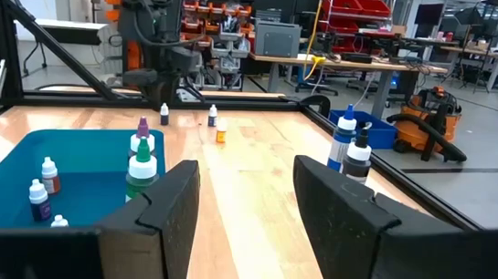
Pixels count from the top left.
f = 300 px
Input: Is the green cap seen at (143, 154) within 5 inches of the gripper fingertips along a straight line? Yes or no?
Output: No.
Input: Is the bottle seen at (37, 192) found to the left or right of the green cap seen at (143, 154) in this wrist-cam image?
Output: Left.
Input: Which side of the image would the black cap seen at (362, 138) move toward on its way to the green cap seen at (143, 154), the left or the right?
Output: Left.
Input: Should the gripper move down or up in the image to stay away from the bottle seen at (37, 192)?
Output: Up.
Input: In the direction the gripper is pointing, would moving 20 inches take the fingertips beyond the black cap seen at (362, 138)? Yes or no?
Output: Yes.
